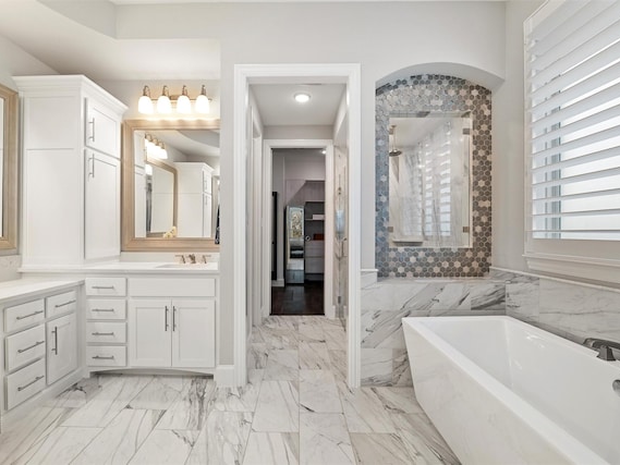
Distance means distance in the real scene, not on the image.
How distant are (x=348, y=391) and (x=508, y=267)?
151cm

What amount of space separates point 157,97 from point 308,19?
1.64m

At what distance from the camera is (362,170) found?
253 centimetres

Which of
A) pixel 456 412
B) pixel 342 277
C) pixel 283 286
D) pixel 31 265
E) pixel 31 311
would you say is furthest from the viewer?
pixel 283 286

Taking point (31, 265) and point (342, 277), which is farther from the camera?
point (342, 277)

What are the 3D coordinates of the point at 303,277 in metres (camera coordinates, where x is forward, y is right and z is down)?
(7.14, -0.15, 0.95)

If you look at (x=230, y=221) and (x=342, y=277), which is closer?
(x=230, y=221)

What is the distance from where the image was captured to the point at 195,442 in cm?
184

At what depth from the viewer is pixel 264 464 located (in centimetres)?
169

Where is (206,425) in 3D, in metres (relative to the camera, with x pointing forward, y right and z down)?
(2.00, -0.63, 1.17)

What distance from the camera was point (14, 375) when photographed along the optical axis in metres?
1.96

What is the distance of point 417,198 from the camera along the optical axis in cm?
285

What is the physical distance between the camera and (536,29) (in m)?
2.23

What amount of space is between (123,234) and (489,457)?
3177mm

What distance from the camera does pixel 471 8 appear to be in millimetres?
2552

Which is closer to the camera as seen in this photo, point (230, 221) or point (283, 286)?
point (230, 221)

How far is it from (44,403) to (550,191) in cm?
361

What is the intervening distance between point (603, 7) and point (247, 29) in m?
2.12

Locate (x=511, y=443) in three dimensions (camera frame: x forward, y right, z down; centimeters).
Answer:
(116, 67, 71)

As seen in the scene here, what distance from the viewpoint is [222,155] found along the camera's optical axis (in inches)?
98.0

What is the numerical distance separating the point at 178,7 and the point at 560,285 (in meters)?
3.21

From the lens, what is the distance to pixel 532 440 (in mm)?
1062

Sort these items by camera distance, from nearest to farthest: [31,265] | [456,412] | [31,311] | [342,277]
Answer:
[456,412] < [31,311] < [31,265] < [342,277]
